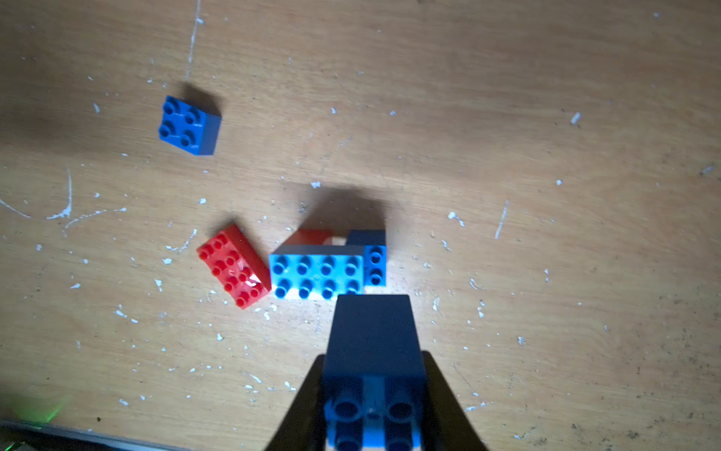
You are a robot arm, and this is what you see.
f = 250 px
Q1. In the camera view, does sliding the red-orange long studded brick seen at (233, 265) toward the dark blue square leg brick seen at (375, 268) mean moving it right or left?
1) right
2) left
A1. 1

Q2. To keep a tool well away from the dark blue square leg brick seen at (375, 268), on which side of the red-orange long studded brick seen at (233, 265) should it wait, left or right in the image?
1) right
2) left
A2. 2

Q3. Swiping the red-orange square brick seen at (312, 236) away from the gripper: right or left, from the camera's view?
1) right
2) left
A3. 2

